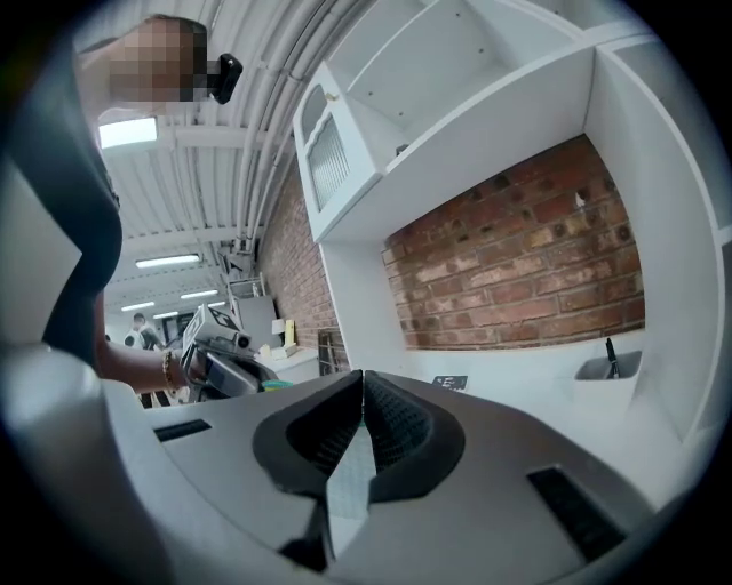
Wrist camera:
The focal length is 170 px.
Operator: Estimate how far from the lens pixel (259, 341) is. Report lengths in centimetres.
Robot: About 224.8 cm.
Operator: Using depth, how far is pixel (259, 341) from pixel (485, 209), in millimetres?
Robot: About 2826 mm.
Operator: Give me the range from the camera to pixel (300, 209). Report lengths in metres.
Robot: About 1.345 m.
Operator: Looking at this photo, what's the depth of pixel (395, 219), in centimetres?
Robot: About 48.5 cm.
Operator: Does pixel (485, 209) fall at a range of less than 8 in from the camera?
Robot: No.
